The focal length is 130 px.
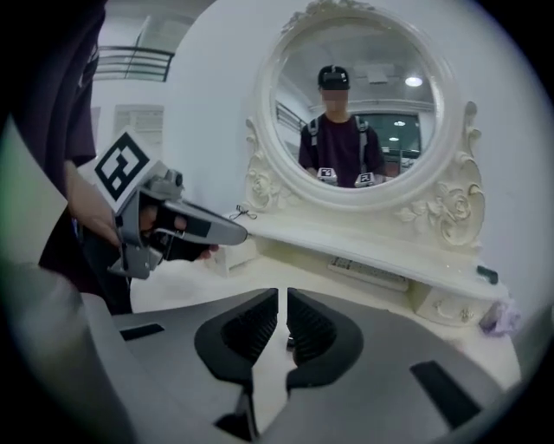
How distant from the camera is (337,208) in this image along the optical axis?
29.1cm

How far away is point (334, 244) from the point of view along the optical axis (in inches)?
8.90

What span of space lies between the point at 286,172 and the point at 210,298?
33.9 centimetres

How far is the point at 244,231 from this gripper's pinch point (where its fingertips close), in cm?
8.6

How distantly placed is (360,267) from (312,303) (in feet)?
0.818

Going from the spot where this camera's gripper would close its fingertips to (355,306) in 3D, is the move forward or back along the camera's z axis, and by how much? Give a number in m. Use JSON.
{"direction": "back", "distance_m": 0.041}

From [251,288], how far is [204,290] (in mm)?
96

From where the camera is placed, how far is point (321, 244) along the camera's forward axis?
229mm

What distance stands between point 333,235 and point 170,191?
29.6 centimetres

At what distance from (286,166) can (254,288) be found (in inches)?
11.93

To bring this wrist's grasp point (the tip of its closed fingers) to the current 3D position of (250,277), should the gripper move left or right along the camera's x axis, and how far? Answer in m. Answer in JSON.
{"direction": "left", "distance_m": 0.061}

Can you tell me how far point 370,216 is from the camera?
258 mm

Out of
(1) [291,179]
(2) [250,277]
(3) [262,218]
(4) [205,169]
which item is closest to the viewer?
(2) [250,277]

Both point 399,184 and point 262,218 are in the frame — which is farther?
point 262,218

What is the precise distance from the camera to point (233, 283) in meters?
0.255

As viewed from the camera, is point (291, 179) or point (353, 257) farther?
point (291, 179)

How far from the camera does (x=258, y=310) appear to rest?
0.081 m

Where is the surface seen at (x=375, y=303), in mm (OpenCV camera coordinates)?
(175, 146, 191)

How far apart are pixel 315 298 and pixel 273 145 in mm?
377

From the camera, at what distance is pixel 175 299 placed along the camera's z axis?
189 millimetres

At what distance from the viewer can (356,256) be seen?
0.191 meters

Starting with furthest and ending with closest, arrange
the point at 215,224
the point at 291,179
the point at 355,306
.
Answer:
the point at 291,179 → the point at 215,224 → the point at 355,306

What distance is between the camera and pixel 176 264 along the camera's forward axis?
0.297 m

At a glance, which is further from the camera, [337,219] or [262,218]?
[262,218]

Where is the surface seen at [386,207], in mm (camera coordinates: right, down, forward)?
(218, -35, 228)

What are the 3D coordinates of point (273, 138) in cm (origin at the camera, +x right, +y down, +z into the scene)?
(-2.4, -25.0, 33.8)

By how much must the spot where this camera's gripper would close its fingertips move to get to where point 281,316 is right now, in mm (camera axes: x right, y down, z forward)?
(8, 94, 77)
